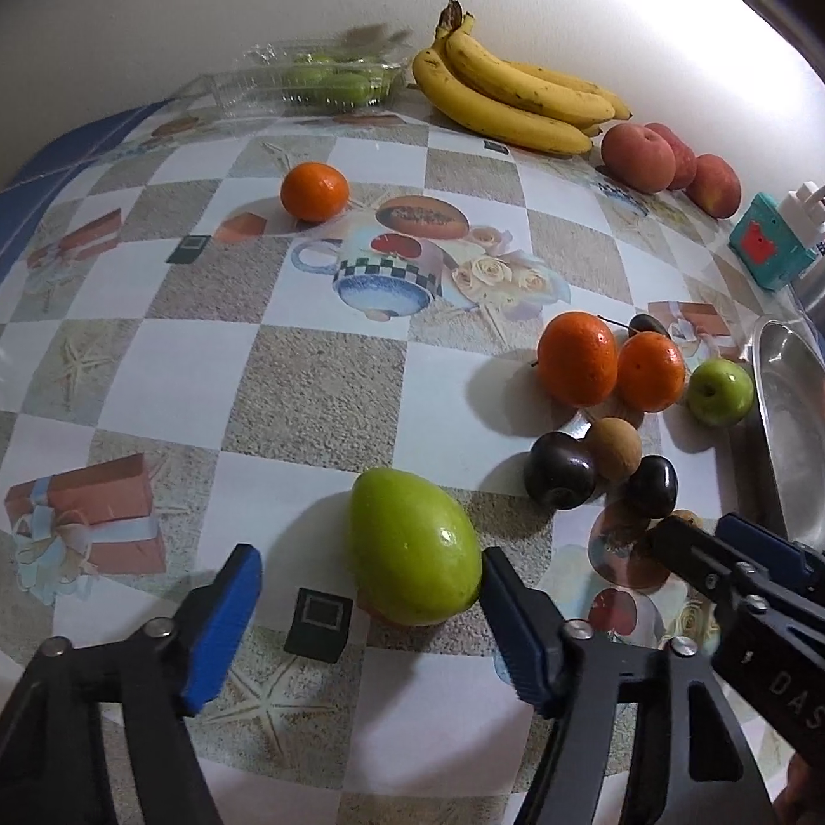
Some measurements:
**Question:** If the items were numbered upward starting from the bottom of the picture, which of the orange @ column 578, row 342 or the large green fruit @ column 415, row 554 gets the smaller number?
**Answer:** the large green fruit

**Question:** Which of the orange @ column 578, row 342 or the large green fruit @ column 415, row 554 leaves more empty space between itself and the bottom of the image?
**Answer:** the orange

